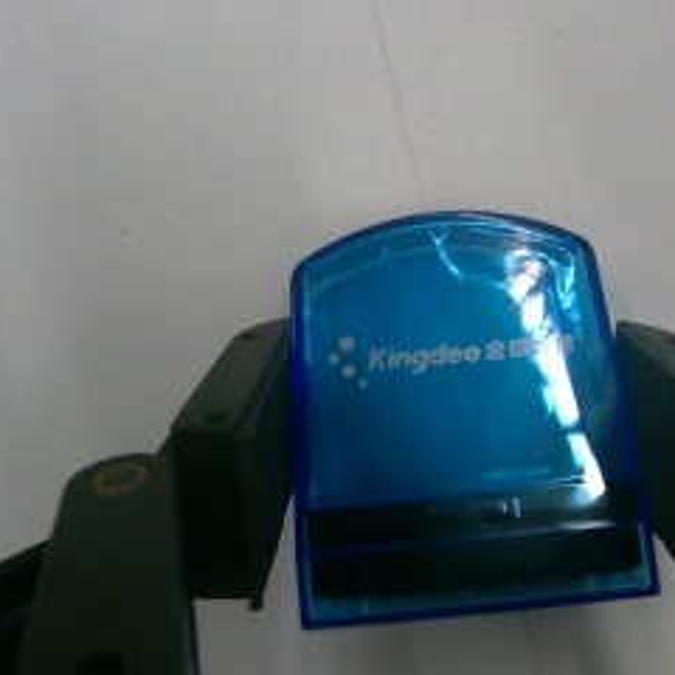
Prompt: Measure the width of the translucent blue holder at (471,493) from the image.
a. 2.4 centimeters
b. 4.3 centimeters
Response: b. 4.3 centimeters

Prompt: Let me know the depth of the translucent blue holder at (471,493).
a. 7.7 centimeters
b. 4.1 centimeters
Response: a. 7.7 centimeters

